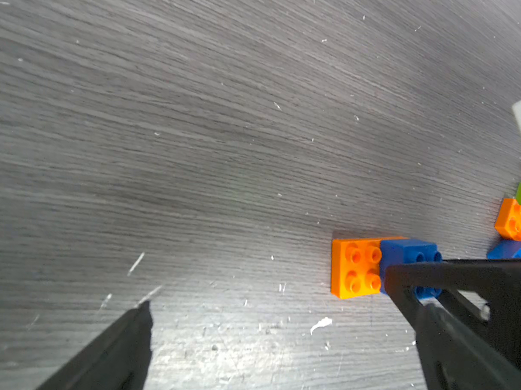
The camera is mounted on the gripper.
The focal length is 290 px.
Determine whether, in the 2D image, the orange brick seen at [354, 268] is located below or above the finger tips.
above
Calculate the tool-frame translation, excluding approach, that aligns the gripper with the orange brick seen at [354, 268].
right 4.9 cm / down 4.6 cm
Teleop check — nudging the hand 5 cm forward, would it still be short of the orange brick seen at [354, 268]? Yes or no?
yes
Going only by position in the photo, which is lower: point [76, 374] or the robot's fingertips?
point [76, 374]
